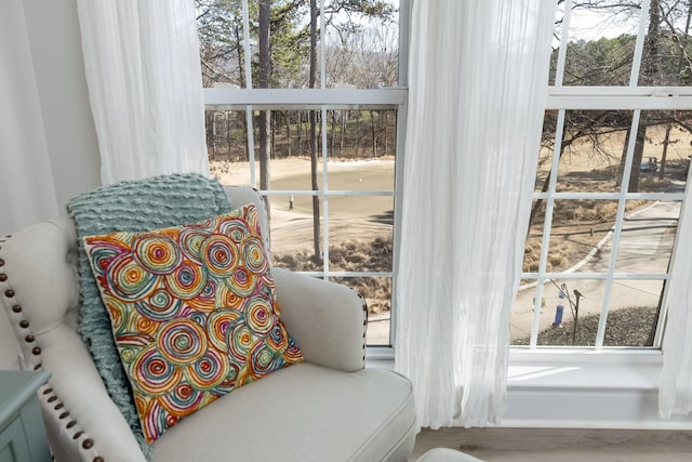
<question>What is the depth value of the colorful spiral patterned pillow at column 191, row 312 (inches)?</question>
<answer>62.3 inches</answer>
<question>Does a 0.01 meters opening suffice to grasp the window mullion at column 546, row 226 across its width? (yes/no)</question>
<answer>No</answer>
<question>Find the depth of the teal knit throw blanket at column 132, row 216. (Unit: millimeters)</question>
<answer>1647 millimeters</answer>
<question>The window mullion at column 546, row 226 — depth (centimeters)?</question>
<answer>217.0 centimeters</answer>
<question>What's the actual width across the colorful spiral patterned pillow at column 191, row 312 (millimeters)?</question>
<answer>436 millimeters</answer>
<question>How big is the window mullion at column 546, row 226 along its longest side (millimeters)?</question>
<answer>759 millimeters</answer>
